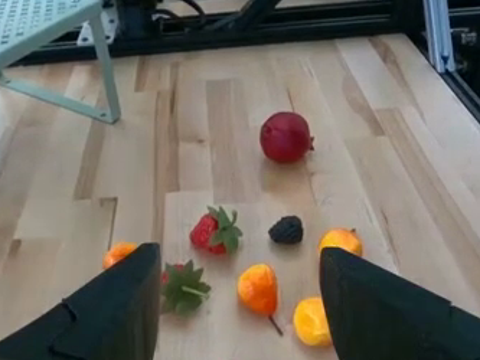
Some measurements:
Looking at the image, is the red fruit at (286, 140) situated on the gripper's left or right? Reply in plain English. Relative to the gripper, the red fruit at (286, 140) is on the right.
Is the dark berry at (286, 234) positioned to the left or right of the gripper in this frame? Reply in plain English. Compared with the jaws, the dark berry at (286, 234) is off to the right.
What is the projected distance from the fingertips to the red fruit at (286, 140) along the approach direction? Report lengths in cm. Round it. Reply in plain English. Ignoring sideways offset, the red fruit at (286, 140) is ahead of the fingertips along the tool axis by 31 centimetres.
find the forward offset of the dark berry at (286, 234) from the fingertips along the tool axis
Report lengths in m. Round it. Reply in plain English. In the gripper's forward direction, the gap from the tips to the dark berry at (286, 234) measures 0.23 metres.
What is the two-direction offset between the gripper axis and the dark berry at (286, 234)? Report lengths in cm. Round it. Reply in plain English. The alignment correction needed for the dark berry at (286, 234) in the gripper's own frame is 6 centimetres to the right and 11 centimetres down.
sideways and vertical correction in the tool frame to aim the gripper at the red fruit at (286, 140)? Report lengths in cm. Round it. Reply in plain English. To center the red fruit at (286, 140) on the tool axis, the gripper moves 7 centimetres to the right and 5 centimetres down.
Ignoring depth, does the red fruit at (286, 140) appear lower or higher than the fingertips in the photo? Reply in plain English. The red fruit at (286, 140) is higher in the photo.
